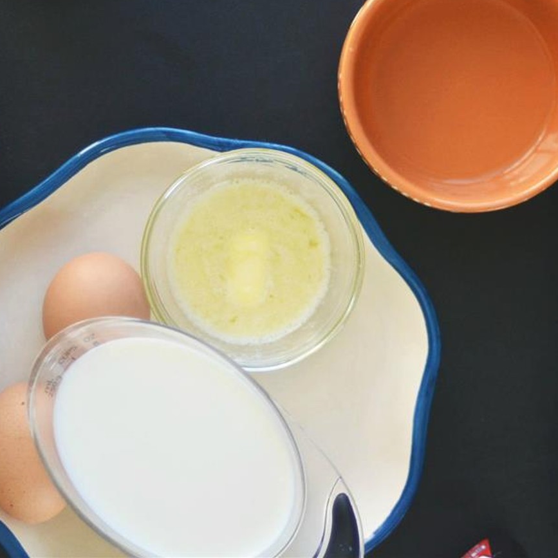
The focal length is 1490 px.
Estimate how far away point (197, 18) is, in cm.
63.0
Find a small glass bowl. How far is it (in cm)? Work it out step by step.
Location: (304, 190)
Edge pixels: (153, 210), (358, 291)
Size in pixels = sqrt((358 - 153)^2 + (291 - 210)^2) = 220 px
Real size: about 9.0 cm
Distance = focal length * real size / size in pixels = 1490 * 9.0 / 220 = 61.0 cm
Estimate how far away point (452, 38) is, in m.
0.635
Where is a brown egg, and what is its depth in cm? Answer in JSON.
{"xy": [15, 461], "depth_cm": 58.0}
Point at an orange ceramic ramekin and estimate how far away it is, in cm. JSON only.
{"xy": [468, 81], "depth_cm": 63.3}
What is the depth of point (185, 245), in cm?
61.3
